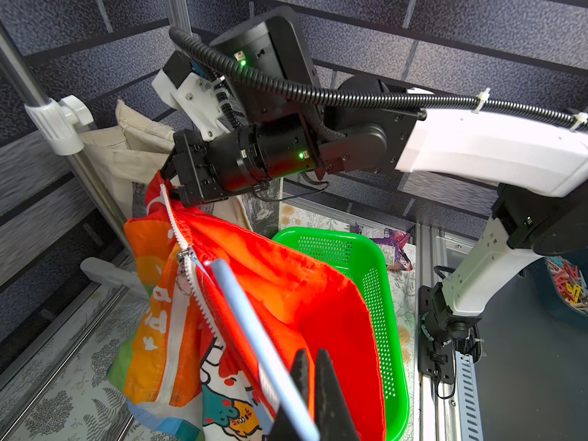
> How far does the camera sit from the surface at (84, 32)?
The camera sees the surface at (84, 32) at a depth of 0.457 m.
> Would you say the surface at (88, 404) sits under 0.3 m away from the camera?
No.
